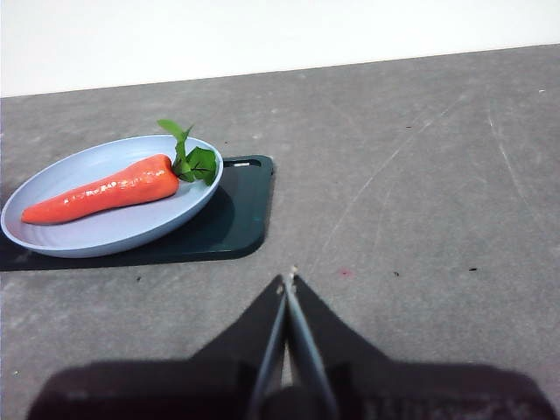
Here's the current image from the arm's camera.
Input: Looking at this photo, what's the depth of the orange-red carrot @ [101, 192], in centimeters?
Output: About 35.6 cm.
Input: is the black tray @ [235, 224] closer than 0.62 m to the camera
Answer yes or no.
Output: Yes.
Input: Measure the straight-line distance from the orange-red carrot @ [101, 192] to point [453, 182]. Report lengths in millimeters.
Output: About 322 mm.
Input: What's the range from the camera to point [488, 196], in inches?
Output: About 13.5 in.
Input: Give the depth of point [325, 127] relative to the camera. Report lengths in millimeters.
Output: About 502 mm.
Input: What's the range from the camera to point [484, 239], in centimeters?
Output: About 30.1 cm.
